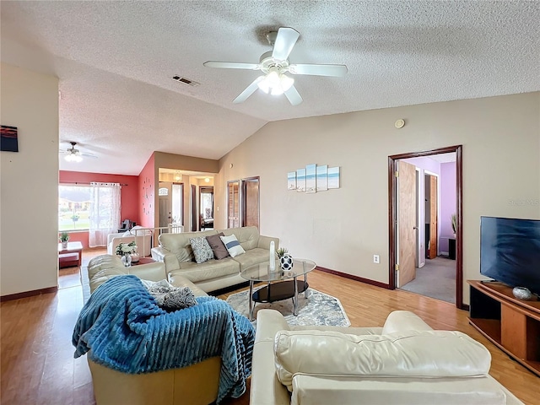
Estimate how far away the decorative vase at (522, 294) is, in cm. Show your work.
Edges: (512, 291), (533, 295)
Physical size ≈ 18.3 cm
Size in pixels = √((533 - 512)² + (295 - 291)²) = 21 px
Focal length ≈ 240 px
Depth = focal length · physical size / size in pixels = 240 · 18.3 / 21 = 209.1 cm
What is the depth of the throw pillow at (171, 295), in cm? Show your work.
Edges: (140, 280), (196, 303)
Physical size ≈ 37.6 cm
Size in pixels = √((196 - 140)² + (303 - 280)²) = 61 px
Depth = focal length · physical size / size in pixels = 240 · 37.6 / 61 = 147.9 cm
